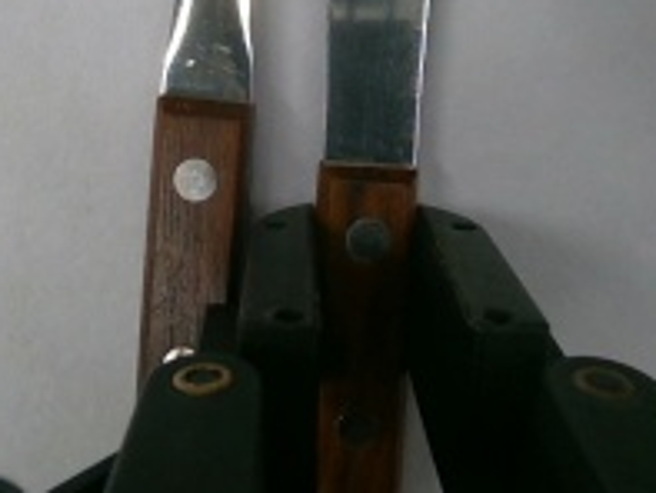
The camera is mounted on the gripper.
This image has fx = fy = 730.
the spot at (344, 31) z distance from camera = 10 centimetres
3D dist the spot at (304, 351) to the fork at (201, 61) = 5 centimetres
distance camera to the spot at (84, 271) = 11 centimetres
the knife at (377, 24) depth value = 10 centimetres
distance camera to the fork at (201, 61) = 10 centimetres
